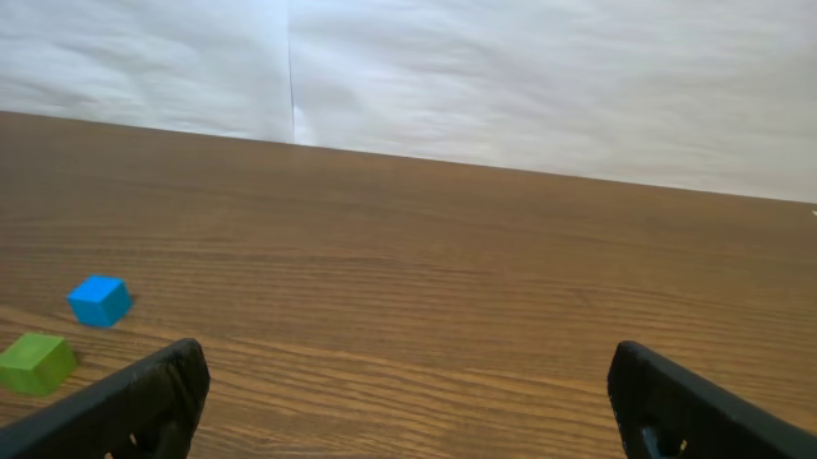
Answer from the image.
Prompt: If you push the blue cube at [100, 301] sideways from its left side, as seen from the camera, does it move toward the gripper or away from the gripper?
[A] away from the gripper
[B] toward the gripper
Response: B

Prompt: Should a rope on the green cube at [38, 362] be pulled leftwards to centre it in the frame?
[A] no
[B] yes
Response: A

